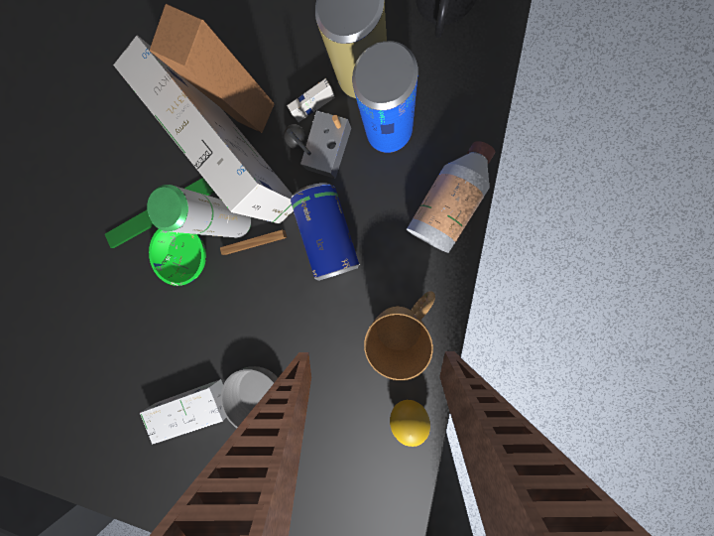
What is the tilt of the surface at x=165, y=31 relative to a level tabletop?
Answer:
0 deg
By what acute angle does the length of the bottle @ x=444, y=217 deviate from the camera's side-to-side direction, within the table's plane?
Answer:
60 deg
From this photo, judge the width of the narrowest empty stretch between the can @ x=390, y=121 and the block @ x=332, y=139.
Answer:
2 centimeters
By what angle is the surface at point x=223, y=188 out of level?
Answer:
0 deg
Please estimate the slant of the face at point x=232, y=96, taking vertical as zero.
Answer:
0 deg
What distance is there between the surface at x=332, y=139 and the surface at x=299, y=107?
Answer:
7 centimeters
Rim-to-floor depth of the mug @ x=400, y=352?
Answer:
7 centimeters
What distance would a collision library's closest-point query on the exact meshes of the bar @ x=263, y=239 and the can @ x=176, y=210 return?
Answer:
1 centimeter
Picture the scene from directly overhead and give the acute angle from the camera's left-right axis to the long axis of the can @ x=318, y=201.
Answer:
72 deg
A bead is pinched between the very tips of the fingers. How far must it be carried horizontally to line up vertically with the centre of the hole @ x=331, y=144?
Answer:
22 centimeters
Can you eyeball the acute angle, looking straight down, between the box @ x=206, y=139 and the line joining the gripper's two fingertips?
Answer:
50 deg
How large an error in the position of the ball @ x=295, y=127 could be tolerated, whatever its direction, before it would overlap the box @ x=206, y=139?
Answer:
5 centimeters
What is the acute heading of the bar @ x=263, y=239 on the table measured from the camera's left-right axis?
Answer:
14 deg
